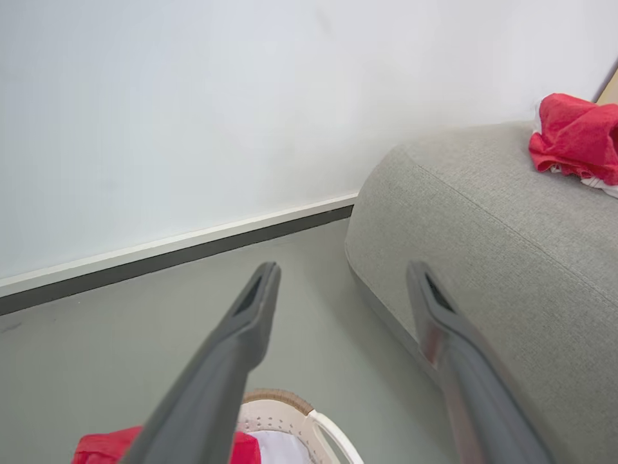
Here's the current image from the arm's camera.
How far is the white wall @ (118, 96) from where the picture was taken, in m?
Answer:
Close to 0.449 m.
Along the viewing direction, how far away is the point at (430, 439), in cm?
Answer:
Approximately 45.7 cm.
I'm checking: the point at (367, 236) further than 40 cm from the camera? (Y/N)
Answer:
Y
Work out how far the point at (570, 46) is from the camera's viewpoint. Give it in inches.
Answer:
35.0 in or so.
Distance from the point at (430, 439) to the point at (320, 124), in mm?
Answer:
They're about 598 mm apart.
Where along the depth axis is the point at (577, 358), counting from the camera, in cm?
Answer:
It's 27.1 cm away.
